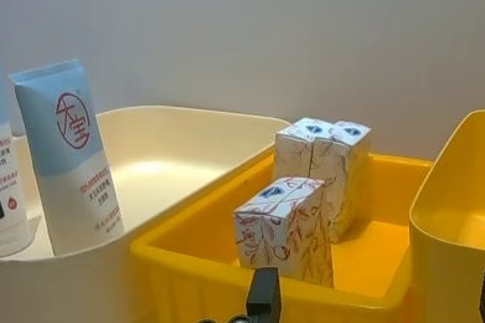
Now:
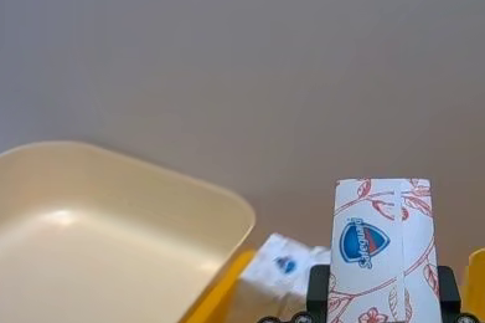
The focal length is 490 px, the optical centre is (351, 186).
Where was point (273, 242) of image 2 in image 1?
[304, 121]
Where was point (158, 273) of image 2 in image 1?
hidden
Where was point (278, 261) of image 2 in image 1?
[308, 127]
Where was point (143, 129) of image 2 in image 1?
[202, 83]
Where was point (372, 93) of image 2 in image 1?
[368, 0]
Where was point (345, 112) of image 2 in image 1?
[350, 22]
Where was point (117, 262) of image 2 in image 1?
[191, 188]
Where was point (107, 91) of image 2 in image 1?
[172, 58]
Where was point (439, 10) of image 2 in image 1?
out of view
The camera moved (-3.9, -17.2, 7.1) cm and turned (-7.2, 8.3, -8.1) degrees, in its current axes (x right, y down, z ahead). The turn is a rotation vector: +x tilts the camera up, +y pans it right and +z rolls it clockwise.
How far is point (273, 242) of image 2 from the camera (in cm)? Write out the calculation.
Match in image 1: (304, 121)
Lens distortion: small
With the camera's turn undone = (304, 121) rotated by (7.2, -8.3, 8.1) degrees = (244, 43)
Shift in y = 43 - 242 = -199 px
Pixels from centre = 43 - 186 = -143 px
Depth = (focal length · move down - pixels from centre · move ahead) / shift = (490 · (-17.2) - (-143) · 7.1) / (-199) = (-8428 - (-1015.3)) / (-199) = -7412.7 / (-199) = 37.2 cm
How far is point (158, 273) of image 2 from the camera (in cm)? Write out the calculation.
Match in image 1: hidden, so can't triangulate
Estimated depth ≈ 46.3 cm
